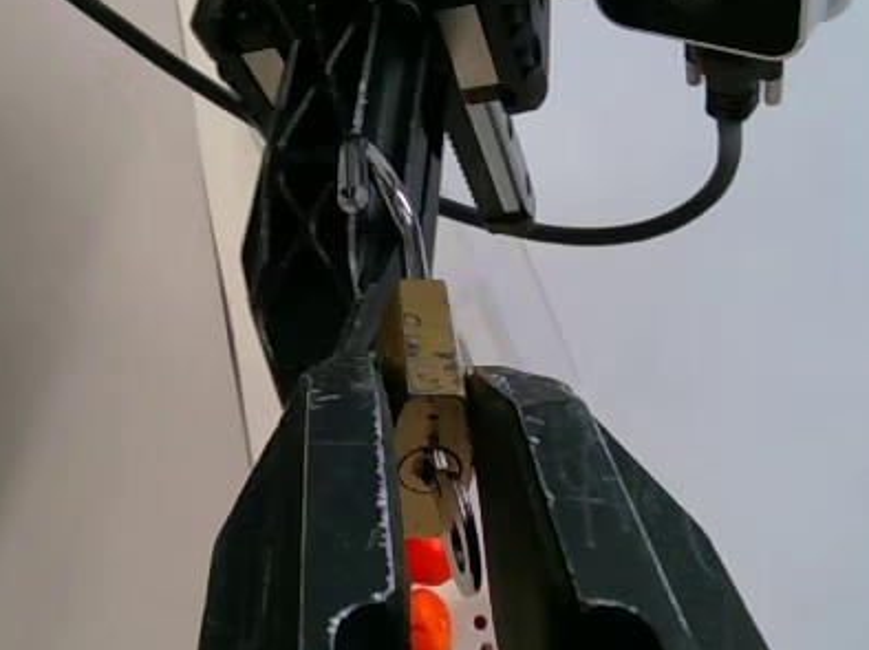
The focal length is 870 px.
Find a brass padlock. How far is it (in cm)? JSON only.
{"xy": [420, 360], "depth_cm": 10.0}
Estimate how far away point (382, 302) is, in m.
0.12
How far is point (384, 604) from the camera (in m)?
0.06
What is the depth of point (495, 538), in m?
0.08
